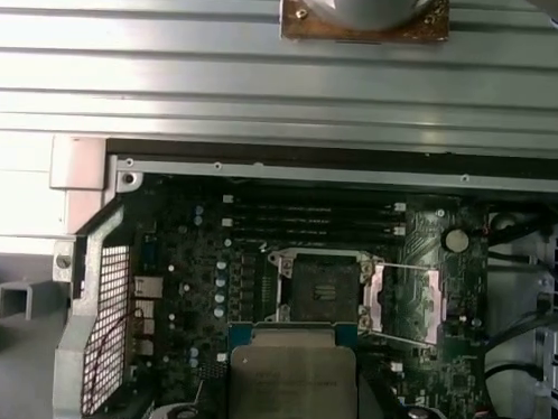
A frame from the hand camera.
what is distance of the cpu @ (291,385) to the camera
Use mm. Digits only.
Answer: 150
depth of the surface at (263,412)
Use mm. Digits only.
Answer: 149
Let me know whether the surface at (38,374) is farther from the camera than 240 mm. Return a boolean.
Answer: True
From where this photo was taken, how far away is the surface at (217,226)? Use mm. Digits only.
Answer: 392
